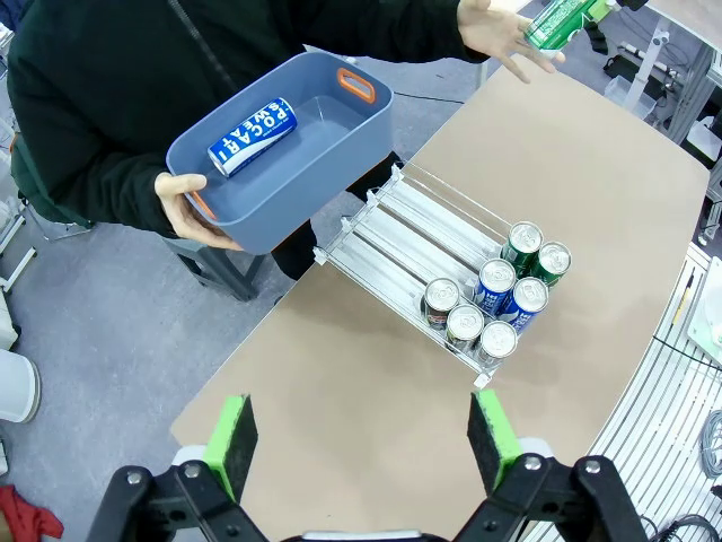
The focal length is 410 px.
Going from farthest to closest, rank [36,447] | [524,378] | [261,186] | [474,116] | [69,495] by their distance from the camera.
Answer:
[36,447], [69,495], [474,116], [524,378], [261,186]

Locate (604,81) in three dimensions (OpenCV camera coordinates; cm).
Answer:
(146.8, -116.1, 196.1)

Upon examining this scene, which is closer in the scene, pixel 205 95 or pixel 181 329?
pixel 205 95

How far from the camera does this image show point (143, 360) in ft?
5.50

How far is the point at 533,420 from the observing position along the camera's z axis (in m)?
0.59

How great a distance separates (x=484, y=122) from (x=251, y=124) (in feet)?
1.71

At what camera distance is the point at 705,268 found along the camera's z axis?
757mm

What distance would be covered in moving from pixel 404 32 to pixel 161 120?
0.41 m

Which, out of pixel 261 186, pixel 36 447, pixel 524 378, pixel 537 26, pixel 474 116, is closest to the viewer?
pixel 537 26

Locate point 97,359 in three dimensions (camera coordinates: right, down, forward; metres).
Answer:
(-1.333, 0.435, 1.706)

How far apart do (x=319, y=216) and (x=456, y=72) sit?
1.18m

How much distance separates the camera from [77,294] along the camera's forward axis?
1872 millimetres

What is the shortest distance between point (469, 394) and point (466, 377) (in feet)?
0.10

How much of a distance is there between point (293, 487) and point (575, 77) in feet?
8.14

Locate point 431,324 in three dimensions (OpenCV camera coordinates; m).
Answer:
(0.113, 0.084, 0.654)

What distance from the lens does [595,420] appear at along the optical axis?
0.58m

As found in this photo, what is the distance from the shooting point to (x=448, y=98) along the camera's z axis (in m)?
2.02

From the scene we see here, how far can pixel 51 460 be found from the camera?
151.3 centimetres

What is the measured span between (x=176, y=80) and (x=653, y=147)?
3.271 ft

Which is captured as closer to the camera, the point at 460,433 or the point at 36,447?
the point at 460,433

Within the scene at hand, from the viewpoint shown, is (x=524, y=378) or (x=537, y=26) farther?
(x=524, y=378)

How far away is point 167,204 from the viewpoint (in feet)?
1.61

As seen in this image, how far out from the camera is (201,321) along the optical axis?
1.72m
